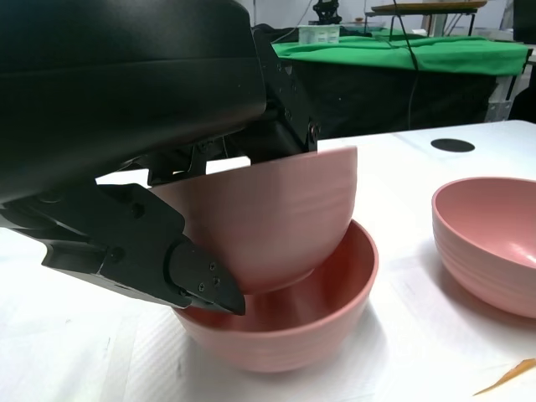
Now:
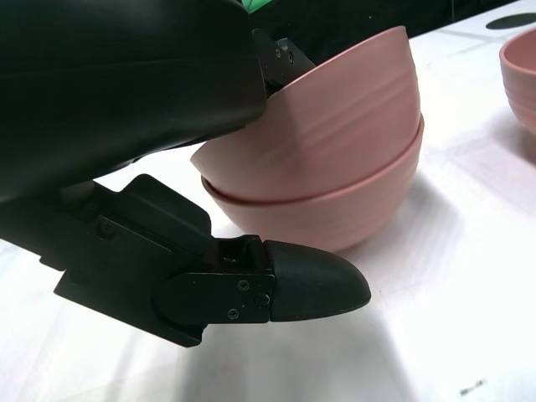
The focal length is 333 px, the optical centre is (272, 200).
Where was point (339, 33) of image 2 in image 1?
[311, 105]
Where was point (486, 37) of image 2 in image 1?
[429, 153]
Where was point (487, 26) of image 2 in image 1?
[431, 142]
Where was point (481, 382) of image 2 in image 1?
out of view
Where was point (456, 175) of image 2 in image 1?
[384, 291]
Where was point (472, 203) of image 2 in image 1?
[393, 324]
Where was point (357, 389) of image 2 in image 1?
out of view
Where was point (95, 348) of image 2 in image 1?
out of view
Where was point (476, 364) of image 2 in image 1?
out of view
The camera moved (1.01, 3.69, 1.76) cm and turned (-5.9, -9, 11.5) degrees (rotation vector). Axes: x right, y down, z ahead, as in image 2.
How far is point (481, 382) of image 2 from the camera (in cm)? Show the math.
In image 1: out of view, so can't triangulate
Estimated depth ≈ 11.7 cm
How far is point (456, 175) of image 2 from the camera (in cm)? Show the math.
In image 1: (384, 291)
Lens distortion: small
With the camera's turn undone = (384, 291) rotated by (5.9, 9, -11.5) degrees = (457, 230)
Shift in y = 230 − 175 = 55 px
Pixels from centre = 230 − 200 = 30 px
Depth = (focal length × move down − pixels from centre × move ahead) ÷ shift = (333 × 3.69 − 30 × 1.76) ÷ 55 = (1228.77 − 52.8) ÷ 55 = 1175.97 ÷ 55 = 21.4 cm
